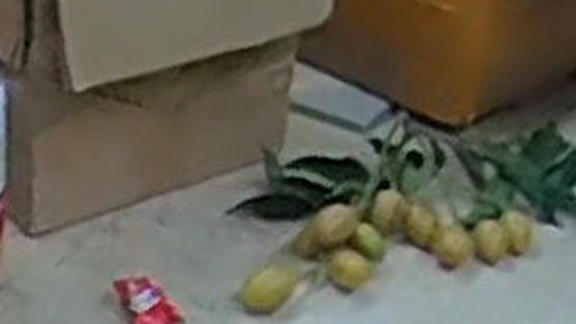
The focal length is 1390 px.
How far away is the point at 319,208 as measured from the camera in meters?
0.839

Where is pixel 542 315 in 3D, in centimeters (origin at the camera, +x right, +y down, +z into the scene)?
(13.9, 8.4, 78.4)

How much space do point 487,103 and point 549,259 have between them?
22.7 cm

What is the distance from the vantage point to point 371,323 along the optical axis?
0.751 m

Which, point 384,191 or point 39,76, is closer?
point 39,76

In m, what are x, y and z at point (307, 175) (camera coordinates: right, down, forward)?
(0.012, 0.008, 0.853)

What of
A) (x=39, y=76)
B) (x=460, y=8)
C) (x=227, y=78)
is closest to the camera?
(x=39, y=76)

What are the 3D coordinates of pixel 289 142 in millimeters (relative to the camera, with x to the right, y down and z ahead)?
(1, -13, 940)

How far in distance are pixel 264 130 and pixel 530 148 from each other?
169mm

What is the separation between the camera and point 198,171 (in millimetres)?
877

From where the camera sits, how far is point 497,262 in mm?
822

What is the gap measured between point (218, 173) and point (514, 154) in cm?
18.7

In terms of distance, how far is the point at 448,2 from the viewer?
94.2 cm

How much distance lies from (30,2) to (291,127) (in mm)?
268

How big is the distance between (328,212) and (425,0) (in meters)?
0.209

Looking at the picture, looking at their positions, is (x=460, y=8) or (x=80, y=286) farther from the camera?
(x=460, y=8)

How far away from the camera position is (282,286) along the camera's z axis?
76.6 cm

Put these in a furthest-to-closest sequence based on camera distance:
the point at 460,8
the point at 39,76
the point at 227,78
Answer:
the point at 460,8 → the point at 227,78 → the point at 39,76

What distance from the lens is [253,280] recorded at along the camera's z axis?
2.539 ft

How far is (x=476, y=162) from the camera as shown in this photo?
2.883 feet

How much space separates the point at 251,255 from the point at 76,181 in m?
0.112

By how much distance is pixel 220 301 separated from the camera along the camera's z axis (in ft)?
2.510
